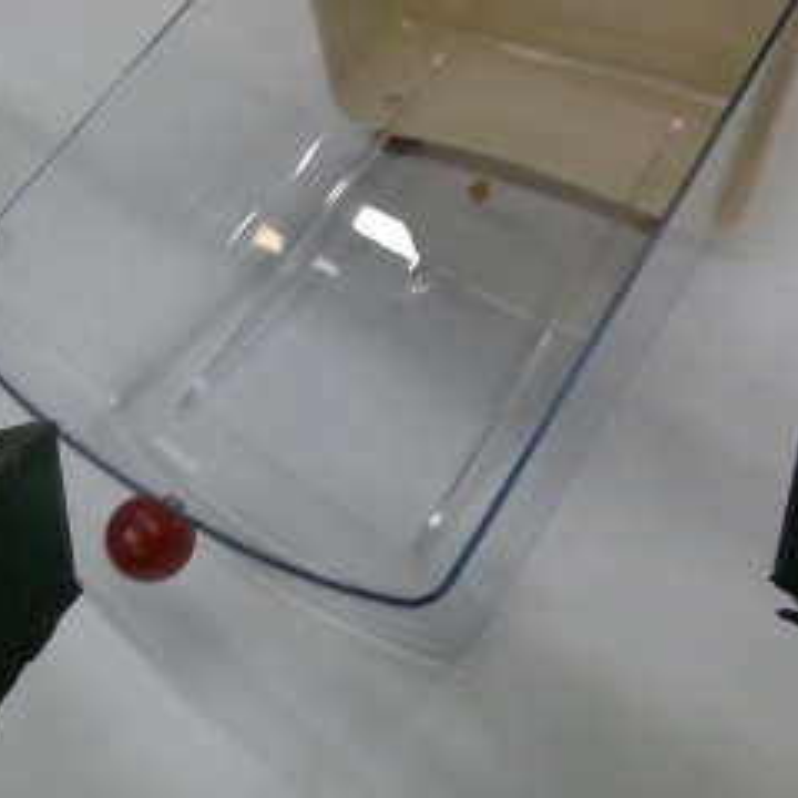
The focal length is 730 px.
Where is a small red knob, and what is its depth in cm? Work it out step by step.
Pixel: (144, 543)
Endpoints: (112, 520), (185, 566)
Size in the image = sqrt((185 - 112)**2 + (566 - 520)**2) = 86 px
Physical size ~ 1.7 cm
Depth = focal length * physical size / size in the image = 730 * 1.7 / 86 = 14.4 cm
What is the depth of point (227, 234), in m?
0.233
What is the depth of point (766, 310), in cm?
18.5
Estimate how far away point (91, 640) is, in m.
0.167
